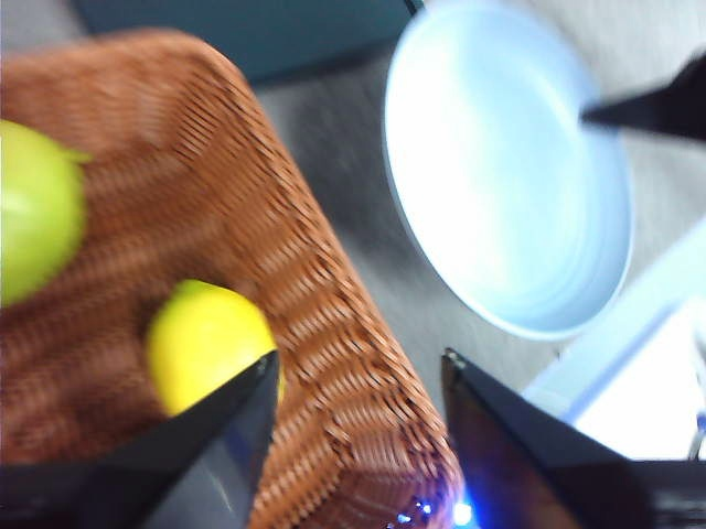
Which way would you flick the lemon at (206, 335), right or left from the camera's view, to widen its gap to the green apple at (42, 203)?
Right.
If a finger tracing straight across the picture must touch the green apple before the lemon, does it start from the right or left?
Left.
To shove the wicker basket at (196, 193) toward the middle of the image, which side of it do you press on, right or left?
Left.
